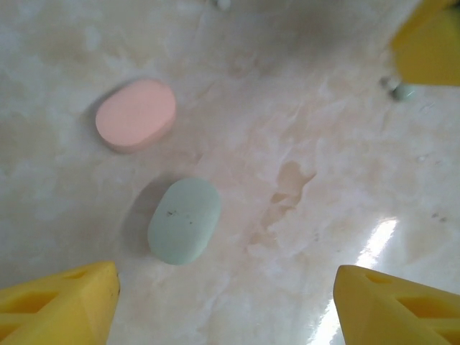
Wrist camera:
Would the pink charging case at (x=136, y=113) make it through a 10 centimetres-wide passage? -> yes
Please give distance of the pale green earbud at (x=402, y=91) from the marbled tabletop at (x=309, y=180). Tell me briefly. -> Somewhere around 12.5 centimetres.
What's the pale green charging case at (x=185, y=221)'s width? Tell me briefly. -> About 4.0 centimetres, judging by the image.
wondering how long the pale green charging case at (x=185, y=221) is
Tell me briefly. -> 5.8 centimetres, roughly.
